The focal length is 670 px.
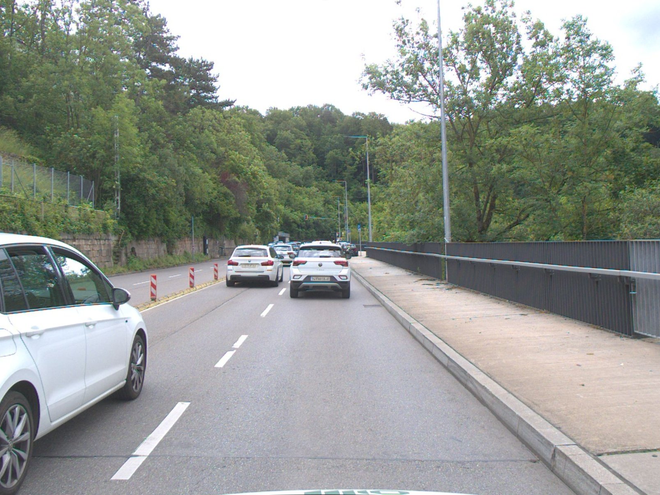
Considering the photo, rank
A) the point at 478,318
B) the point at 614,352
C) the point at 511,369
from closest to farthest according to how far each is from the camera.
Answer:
the point at 511,369, the point at 614,352, the point at 478,318

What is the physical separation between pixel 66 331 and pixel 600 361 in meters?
5.83

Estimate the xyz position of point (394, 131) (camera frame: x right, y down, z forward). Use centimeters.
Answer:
(349, -599, 3602)

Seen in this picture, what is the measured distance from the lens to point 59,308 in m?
5.05

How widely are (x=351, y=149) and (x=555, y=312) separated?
24.7m

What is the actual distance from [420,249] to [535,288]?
15.2 m

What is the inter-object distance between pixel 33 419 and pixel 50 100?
45.9m

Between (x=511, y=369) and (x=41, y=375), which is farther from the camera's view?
(x=511, y=369)

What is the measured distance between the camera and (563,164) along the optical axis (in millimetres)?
22119

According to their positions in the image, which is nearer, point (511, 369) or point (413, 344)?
point (511, 369)

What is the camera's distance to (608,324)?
1025 cm

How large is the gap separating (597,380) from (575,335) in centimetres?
310

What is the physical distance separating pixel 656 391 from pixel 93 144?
3939 centimetres

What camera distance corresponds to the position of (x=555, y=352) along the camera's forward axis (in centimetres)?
852

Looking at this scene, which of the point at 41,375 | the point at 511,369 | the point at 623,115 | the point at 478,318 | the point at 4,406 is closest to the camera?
the point at 4,406

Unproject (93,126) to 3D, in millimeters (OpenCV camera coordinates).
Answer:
(-14417, -7044, 40282)

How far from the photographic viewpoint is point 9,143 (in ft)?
125

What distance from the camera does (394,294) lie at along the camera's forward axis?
61.0ft

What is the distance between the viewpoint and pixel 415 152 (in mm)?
31461

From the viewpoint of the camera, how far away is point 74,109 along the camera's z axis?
140 feet

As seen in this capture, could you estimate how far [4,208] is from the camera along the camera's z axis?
24233mm

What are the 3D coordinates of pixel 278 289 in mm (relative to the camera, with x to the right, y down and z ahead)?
(-1752, 1371, 22642)
